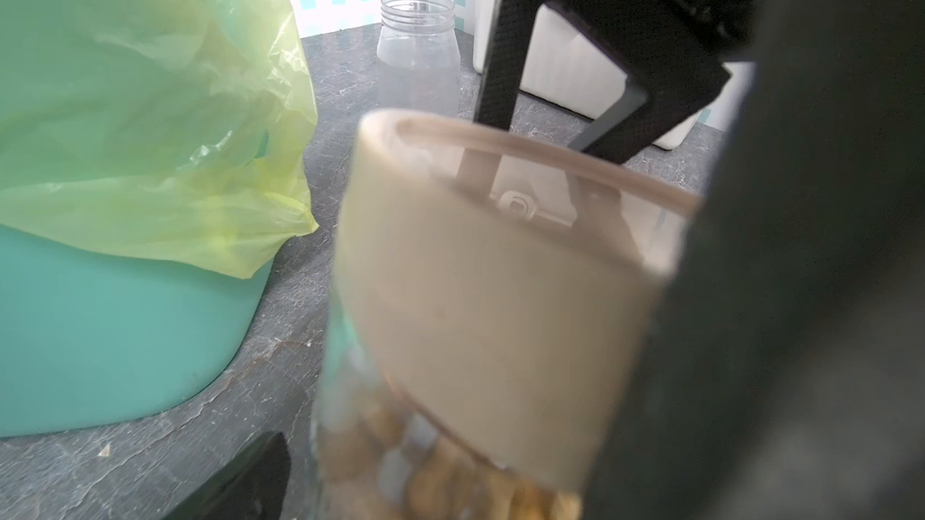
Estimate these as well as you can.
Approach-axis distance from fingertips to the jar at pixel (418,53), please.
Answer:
About 272mm.
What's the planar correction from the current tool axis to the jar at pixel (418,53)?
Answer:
Shift 42mm to the left and 82mm up.
